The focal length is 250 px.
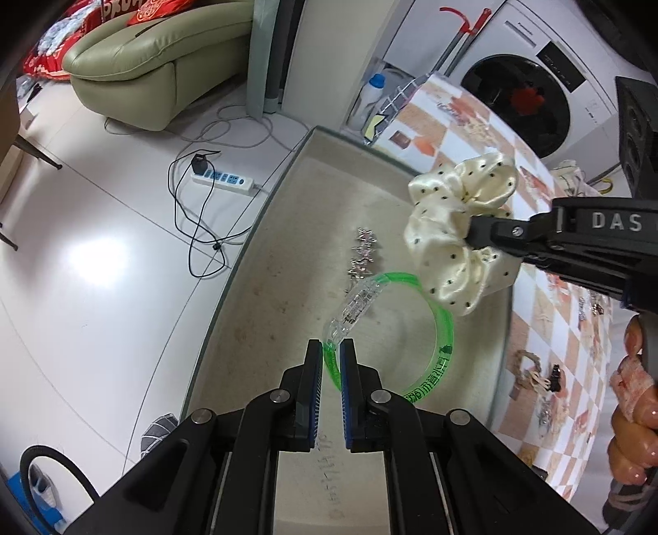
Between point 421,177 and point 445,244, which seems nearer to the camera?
point 445,244

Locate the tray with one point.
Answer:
(247, 264)

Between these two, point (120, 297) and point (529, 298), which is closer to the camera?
point (529, 298)

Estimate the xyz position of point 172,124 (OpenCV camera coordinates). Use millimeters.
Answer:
(-659, -652, 749)

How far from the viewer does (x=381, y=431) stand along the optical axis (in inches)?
2.62

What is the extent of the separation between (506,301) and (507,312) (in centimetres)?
1.1

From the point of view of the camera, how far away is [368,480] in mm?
146

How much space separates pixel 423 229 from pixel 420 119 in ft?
0.810

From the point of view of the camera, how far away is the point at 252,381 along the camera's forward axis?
0.146m

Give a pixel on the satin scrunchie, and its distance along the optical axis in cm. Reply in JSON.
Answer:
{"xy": [457, 231], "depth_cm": 11.7}

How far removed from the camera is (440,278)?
0.114 metres

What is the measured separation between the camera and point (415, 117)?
261 millimetres

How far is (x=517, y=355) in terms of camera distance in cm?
21.7

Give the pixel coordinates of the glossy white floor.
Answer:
[103,255]

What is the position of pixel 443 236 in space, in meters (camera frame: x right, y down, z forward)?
(0.053, -0.021, 0.111)

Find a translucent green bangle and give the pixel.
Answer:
(442,354)

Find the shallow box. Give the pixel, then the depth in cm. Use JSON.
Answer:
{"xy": [288, 231], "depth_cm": 17.7}

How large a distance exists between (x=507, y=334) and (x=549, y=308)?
0.172 metres

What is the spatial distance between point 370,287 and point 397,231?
8.6 centimetres

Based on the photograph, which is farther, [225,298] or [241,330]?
[241,330]

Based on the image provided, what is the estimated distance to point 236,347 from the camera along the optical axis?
0.149 m

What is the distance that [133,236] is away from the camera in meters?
0.637
